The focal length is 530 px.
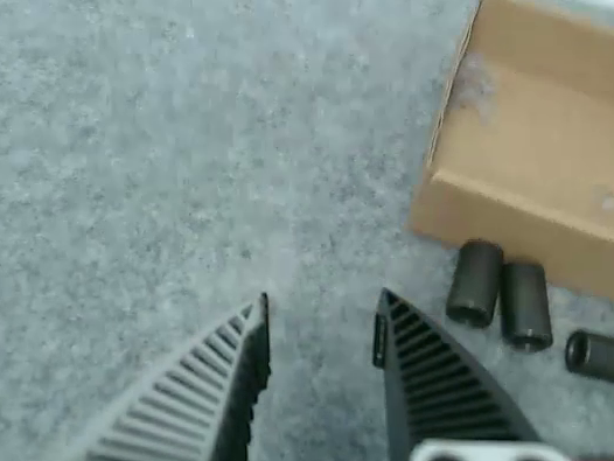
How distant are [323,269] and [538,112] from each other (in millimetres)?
140

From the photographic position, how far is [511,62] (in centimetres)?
27.1

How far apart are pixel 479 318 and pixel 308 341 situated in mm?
63

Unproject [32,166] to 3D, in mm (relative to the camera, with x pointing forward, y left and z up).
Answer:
(221, 112, 26)

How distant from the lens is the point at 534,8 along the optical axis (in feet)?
0.85

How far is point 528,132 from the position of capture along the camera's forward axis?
250 mm

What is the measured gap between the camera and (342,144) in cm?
24.1

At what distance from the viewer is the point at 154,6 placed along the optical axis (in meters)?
0.28

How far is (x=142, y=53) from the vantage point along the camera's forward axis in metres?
0.26

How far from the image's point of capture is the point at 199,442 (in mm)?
84

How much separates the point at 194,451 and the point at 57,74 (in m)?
0.22

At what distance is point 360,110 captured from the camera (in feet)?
0.83

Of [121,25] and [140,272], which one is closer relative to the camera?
[140,272]

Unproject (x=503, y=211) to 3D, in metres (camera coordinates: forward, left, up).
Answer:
(0.194, -0.074, 0.007)

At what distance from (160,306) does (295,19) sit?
17.7 centimetres

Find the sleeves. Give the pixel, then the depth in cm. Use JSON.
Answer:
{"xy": [503, 292], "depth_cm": 19.9}

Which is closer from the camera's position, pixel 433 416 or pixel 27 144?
pixel 433 416

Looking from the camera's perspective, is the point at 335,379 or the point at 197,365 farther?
the point at 335,379
